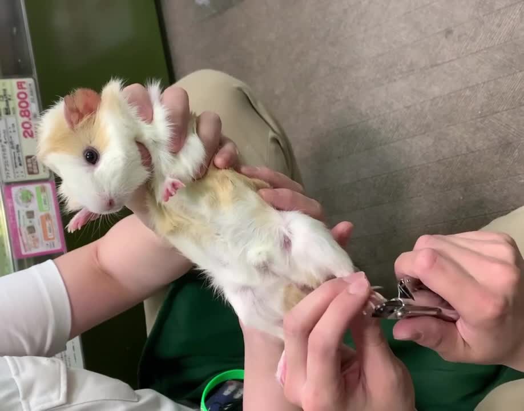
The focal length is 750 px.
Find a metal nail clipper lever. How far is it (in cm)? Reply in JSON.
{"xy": [410, 304], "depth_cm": 44.8}
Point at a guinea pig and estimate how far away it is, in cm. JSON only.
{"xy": [186, 203], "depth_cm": 52.3}
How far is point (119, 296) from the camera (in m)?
0.664
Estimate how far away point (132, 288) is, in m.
0.668
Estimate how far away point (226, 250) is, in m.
0.514
